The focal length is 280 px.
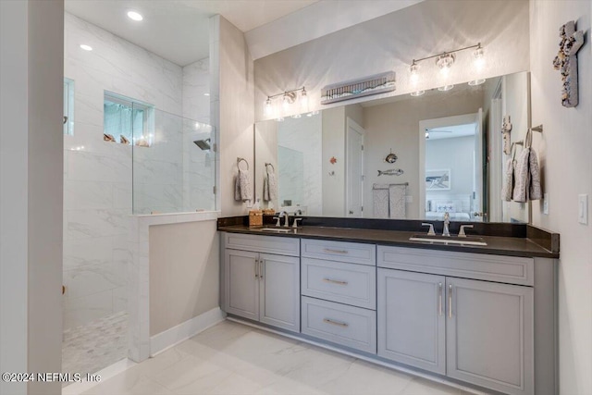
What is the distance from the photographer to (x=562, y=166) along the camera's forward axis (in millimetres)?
1406

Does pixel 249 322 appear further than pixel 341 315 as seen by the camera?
Yes

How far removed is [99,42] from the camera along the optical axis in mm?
2984

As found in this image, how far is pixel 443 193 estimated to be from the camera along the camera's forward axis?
7.49 ft

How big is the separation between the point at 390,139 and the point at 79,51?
317 centimetres

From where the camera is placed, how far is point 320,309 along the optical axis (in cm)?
223

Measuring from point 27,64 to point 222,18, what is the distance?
261 cm

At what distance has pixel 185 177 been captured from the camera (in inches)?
105

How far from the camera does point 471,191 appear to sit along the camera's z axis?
2.19 meters

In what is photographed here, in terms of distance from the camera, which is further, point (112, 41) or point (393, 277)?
point (112, 41)

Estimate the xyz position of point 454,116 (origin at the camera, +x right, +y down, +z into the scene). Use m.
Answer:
(1.28, -0.66, 2.28)

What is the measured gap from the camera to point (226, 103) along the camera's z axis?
2.92 meters

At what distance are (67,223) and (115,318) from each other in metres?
1.09

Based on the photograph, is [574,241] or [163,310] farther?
[163,310]

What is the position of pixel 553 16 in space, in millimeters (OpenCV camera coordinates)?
(1386, -975, 1514)

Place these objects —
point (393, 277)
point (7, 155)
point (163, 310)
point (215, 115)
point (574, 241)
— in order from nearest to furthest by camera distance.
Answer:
point (7, 155) < point (574, 241) < point (393, 277) < point (163, 310) < point (215, 115)

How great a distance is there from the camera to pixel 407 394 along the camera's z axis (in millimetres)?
1722

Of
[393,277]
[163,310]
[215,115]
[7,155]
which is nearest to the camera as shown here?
[7,155]

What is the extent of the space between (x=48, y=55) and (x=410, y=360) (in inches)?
91.4

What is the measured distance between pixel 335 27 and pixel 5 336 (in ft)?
10.1

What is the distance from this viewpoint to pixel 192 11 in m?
2.79

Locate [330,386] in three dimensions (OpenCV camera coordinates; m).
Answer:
(0.22, 1.21, 1.81)

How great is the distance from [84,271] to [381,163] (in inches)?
122
